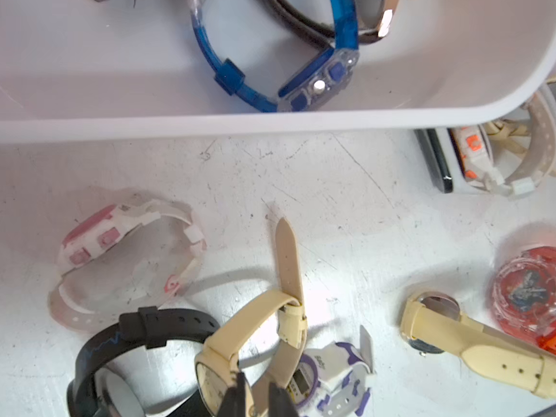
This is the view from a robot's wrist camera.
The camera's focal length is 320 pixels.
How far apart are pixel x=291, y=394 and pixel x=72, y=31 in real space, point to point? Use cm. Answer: Approximately 18.8 cm.
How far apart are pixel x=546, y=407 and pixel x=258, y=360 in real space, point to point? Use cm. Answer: Approximately 20.6 cm.
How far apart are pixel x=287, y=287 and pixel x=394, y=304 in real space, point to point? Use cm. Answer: Approximately 6.8 cm.
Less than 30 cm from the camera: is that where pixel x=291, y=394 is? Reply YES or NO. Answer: YES.
